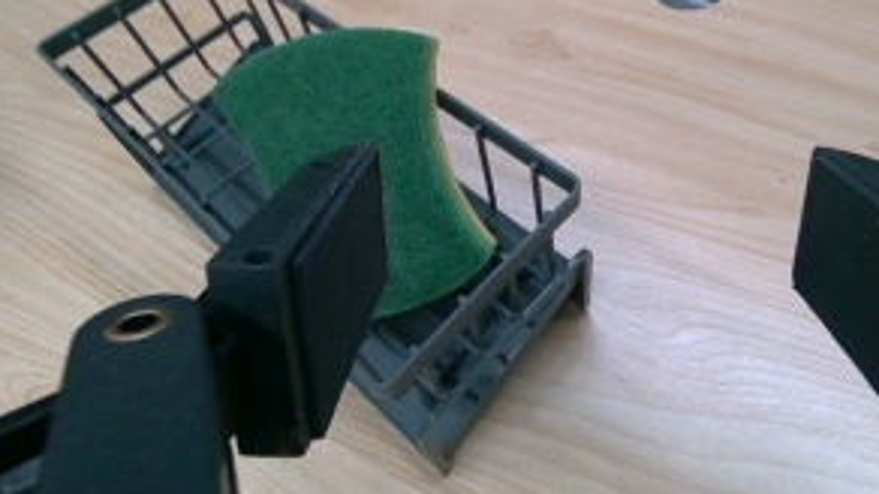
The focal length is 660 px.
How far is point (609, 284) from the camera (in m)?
0.305
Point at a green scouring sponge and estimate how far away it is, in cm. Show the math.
Pixel: (338, 88)
Edge pixels: (308, 36), (439, 298)
Size in pixels = √((439 − 308)² + (298 − 36)²) = 293 px
True size ≈ 10.0 cm
Depth = focal length × true size / size in pixels = 660 × 10.0 / 293 = 22.5 cm
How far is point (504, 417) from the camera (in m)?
0.273
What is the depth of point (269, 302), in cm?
6.8
